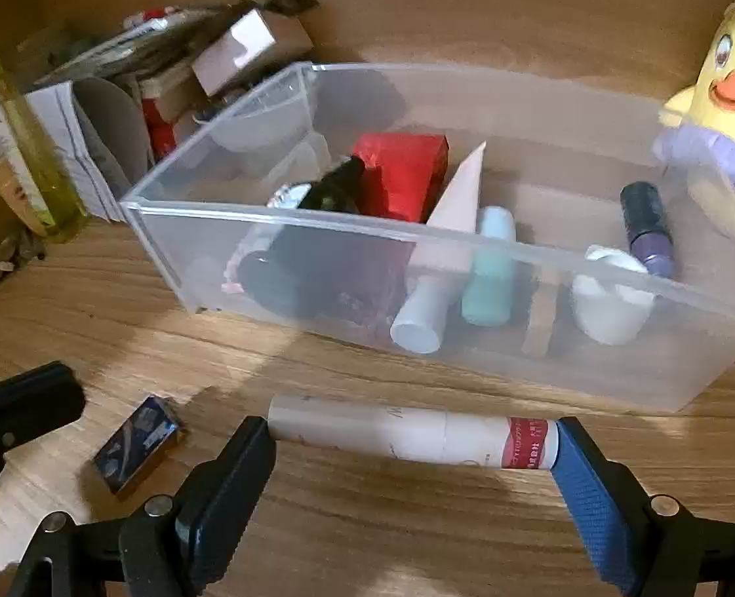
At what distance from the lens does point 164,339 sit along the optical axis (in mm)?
205

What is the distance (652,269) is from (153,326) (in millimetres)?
270

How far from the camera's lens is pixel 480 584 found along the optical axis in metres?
0.11

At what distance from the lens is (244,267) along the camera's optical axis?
0.16 metres

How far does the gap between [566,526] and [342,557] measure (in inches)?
3.23

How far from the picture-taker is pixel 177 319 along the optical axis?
21.3 centimetres

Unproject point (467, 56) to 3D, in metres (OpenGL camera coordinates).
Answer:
(0.076, 0.198, -0.280)

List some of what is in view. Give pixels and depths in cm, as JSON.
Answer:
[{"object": "white tube", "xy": [410, 431], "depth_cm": 10.5}]

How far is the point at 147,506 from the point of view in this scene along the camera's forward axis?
7.1cm

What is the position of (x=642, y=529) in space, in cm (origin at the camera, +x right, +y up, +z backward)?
(5.3, -4.5, -5.6)

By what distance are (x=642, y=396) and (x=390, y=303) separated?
11.0 cm

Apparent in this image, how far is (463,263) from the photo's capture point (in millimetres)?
115

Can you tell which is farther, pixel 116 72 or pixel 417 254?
pixel 116 72

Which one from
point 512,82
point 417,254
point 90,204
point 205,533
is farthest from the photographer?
point 90,204

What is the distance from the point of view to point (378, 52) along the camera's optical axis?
298 mm

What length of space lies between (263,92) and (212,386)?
17.2 cm

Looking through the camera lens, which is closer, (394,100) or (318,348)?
(318,348)

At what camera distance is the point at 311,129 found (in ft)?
0.91
